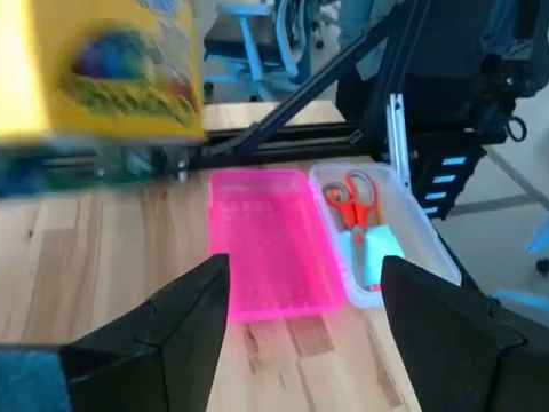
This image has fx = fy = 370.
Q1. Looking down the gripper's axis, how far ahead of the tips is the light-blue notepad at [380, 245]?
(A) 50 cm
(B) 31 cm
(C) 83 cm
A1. B

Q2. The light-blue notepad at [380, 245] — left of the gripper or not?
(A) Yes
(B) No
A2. B

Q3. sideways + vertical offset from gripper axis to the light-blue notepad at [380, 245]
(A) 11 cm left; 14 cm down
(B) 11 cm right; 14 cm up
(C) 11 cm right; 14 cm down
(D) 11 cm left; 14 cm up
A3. C

